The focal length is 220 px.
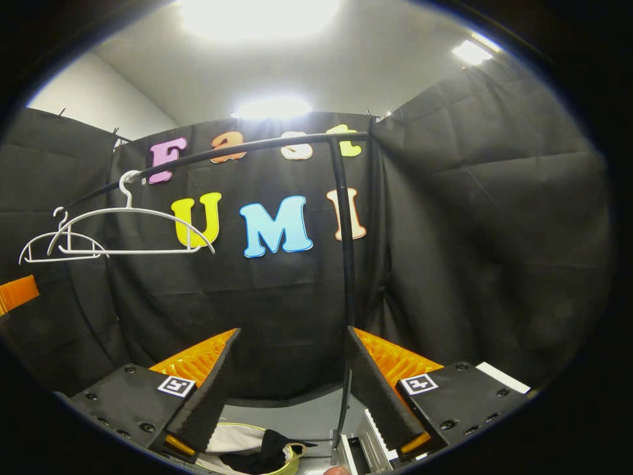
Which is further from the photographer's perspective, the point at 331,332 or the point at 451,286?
the point at 331,332

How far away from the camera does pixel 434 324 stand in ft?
2.341

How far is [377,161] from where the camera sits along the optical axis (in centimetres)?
109.7

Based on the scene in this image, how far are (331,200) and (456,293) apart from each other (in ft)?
2.515

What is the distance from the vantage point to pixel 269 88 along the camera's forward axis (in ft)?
6.680

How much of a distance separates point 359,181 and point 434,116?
1.905 feet

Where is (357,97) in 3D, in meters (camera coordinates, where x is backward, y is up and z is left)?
(-2.396, 2.286, -0.664)

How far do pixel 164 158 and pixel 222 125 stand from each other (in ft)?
1.448

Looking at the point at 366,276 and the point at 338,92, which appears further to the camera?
the point at 338,92

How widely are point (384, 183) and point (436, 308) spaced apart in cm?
74.8

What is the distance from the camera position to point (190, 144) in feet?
3.344

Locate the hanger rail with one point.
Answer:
[239,149]

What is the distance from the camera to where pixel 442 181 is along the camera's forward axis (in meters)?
0.726

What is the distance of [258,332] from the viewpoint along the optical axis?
866mm

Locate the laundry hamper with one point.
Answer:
[229, 439]

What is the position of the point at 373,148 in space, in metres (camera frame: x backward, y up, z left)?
(-1.129, 0.595, -0.351)

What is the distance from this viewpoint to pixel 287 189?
1.041 metres

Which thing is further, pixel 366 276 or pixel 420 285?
pixel 366 276

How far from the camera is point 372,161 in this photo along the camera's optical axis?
3.634 feet
